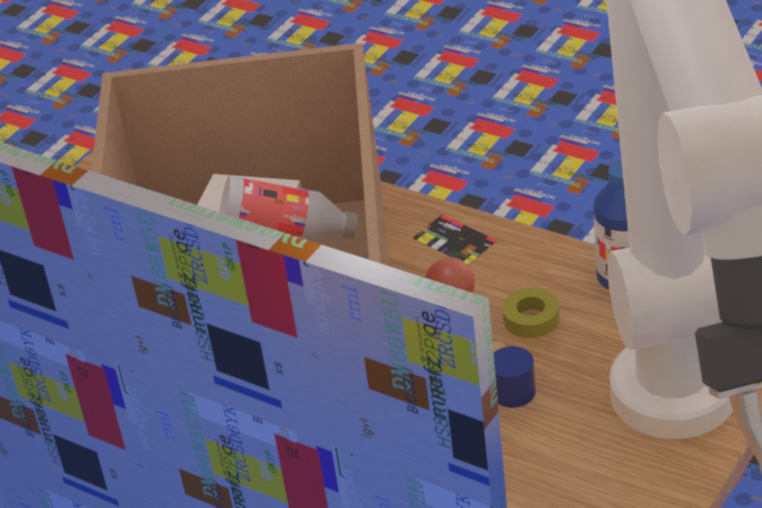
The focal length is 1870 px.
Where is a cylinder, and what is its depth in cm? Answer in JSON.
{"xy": [514, 376], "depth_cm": 193.4}
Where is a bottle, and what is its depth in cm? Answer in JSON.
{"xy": [286, 209], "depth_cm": 205.5}
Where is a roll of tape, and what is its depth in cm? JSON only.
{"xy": [534, 322], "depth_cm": 203.3}
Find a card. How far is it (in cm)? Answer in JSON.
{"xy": [454, 239], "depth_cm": 218.7}
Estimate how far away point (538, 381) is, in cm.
198.9
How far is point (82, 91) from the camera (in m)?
3.918
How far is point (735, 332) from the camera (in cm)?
149.5
